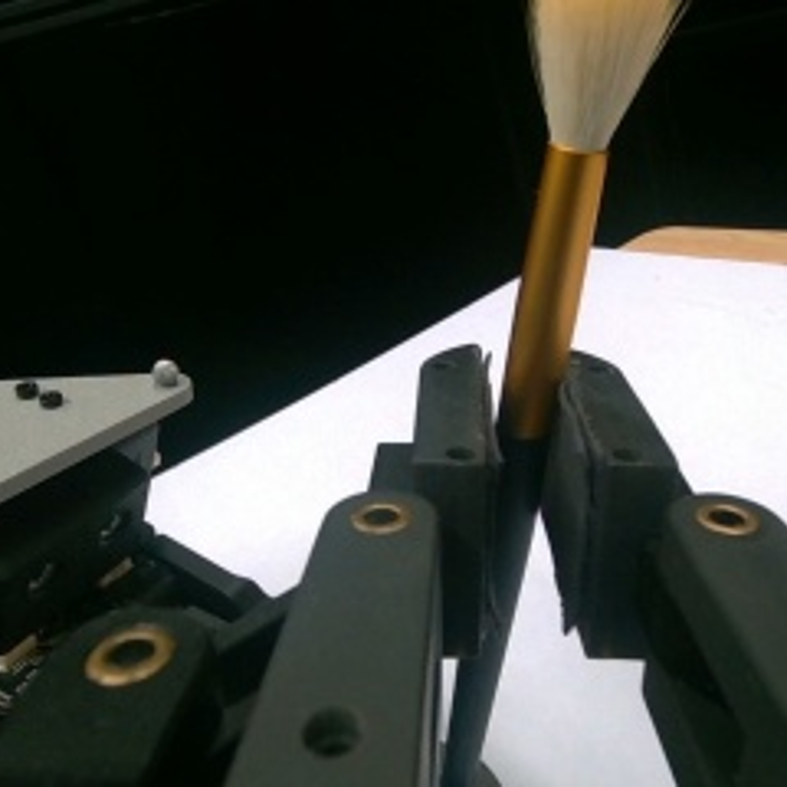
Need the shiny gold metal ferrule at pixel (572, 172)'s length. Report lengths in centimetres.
Roughly 4 centimeters
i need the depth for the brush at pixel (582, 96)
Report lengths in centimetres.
Roughly 8 centimeters
